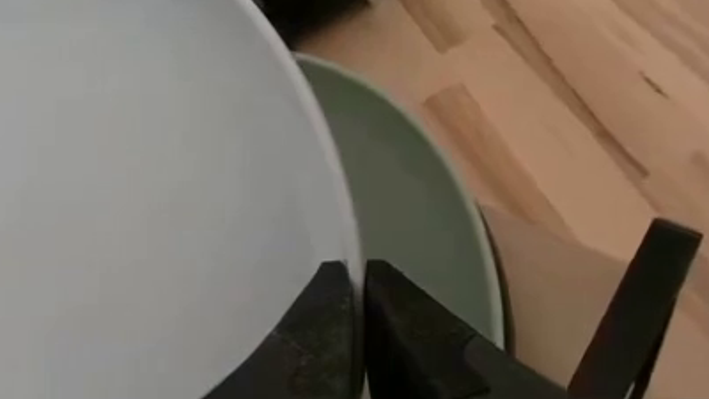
- The surface at (656, 281) — depth, in m? Tell me briefly.
- About 0.142 m.
- In this picture, how far from the camera is the surface at (121, 135), in m? Tell me briefly.
- Around 0.128 m.
- camera to the surface at (78, 243) distance pls
Give it in m. Tell me briefly.
- That's 0.133 m.
